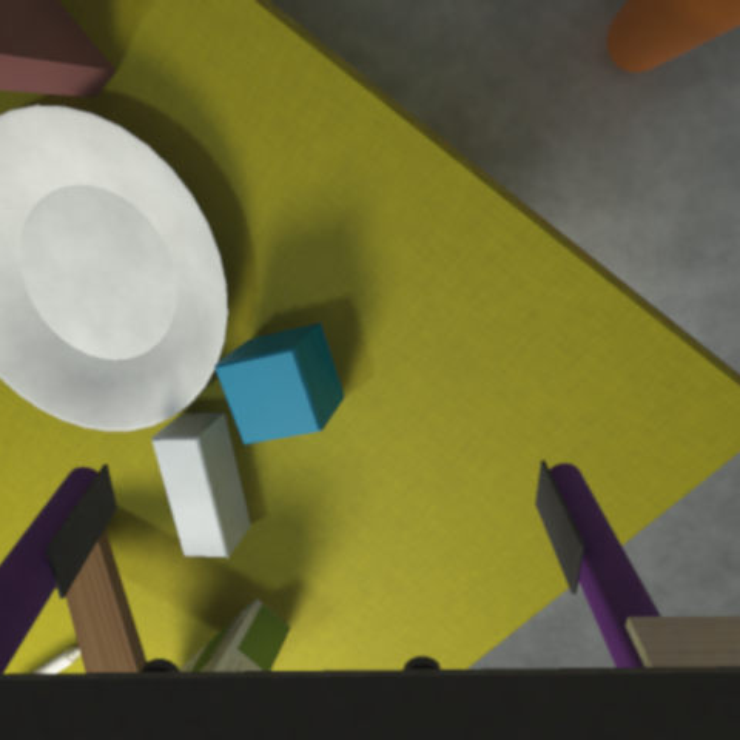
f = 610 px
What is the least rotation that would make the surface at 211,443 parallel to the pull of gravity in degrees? approx. 0 degrees
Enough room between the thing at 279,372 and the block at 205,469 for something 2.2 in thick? nope
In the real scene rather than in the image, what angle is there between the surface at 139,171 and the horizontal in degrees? approx. 28 degrees
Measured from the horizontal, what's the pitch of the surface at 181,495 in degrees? approx. 0 degrees
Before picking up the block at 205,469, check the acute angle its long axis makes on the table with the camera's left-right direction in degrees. approx. 82 degrees
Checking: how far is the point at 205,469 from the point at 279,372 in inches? approx. 3.4 in
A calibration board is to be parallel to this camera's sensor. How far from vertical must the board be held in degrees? approx. 65 degrees
